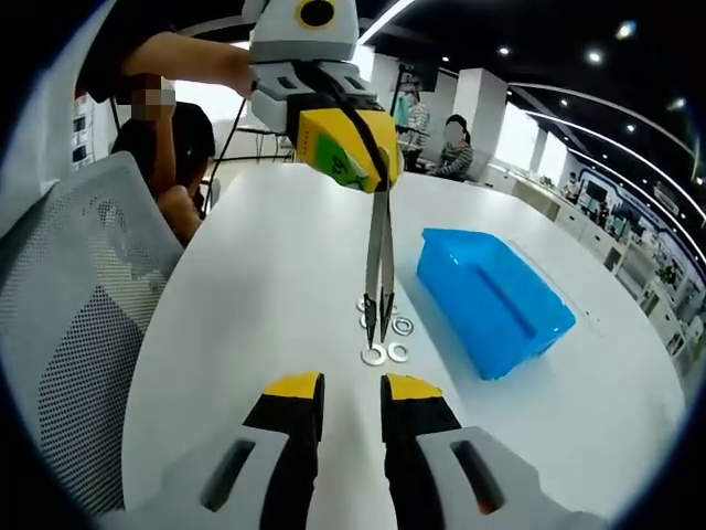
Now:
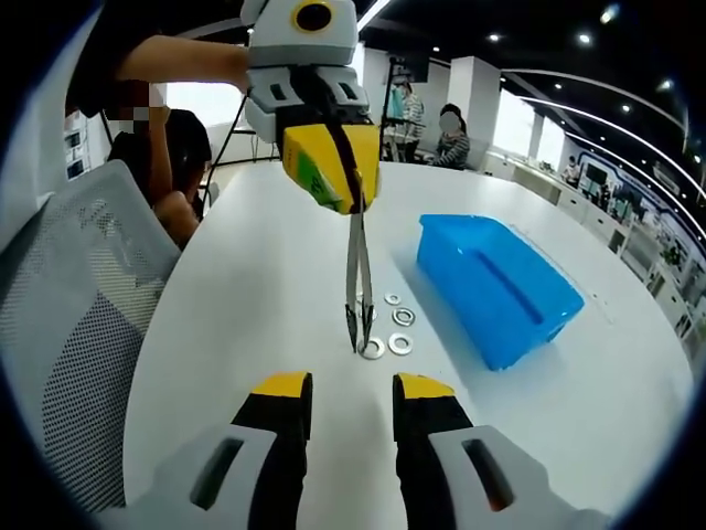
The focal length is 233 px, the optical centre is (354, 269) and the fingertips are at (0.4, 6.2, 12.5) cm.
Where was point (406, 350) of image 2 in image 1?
[404, 358]
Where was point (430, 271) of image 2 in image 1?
[429, 283]
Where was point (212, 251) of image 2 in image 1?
[215, 248]
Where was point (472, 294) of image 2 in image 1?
[469, 308]
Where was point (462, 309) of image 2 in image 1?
[459, 321]
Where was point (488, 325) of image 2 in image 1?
[483, 337]
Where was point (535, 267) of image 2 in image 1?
[531, 283]
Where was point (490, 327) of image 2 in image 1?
[485, 340]
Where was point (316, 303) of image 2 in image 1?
[318, 307]
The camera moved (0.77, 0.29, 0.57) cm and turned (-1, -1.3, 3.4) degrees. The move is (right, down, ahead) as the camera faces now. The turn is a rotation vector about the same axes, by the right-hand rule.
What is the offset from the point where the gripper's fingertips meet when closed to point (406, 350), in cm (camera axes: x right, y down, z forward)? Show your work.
Match in image 1: (404, 358)
Lens distortion: small
Corrected for the turn = (404, 358) rotated by (1, 1.3, -3.4) degrees = (414, 351)
Shift in x = 414 − 406 = 8 px, too small to triangulate
Depth by eye ≈ 16.4 cm
Right of the camera ≈ 3.9 cm
Down from the camera ≈ 6.1 cm
From the fingertips = (right, down, depth) − fingertips = (3.9, 6.1, 16.4) − (0.4, 6.2, 12.5) = (3.5, -0.1, 3.9) cm
Between the fingers? no
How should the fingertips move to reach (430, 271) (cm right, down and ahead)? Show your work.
Match in image 1: (429, 283)
Lens distortion: small
Corrected for the turn = (429, 283) rotated by (1, 1.3, -3.4) degrees = (435, 274)
Shift in x = 435 − 430 = 5 px, too small to triangulate
Depth by eye ≈ 23.1 cm
Right of the camera ≈ 7.8 cm
Down from the camera ≈ 0.2 cm
From the fingertips = (right, down, depth) − fingertips = (7.8, 0.2, 23.1) − (0.4, 6.2, 12.5) = (7.4, -6.0, 10.6) cm
Between the fingers? no
